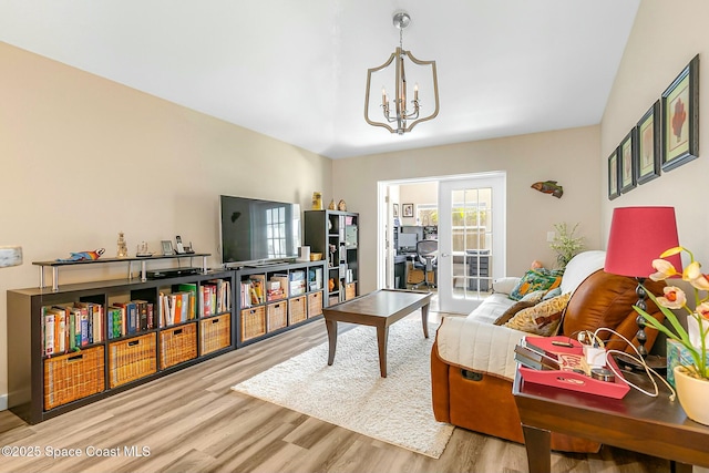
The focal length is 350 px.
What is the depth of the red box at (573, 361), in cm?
115.8
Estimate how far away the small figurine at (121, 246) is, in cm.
291.2
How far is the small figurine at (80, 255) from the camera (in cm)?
261.5
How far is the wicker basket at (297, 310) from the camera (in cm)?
438.7
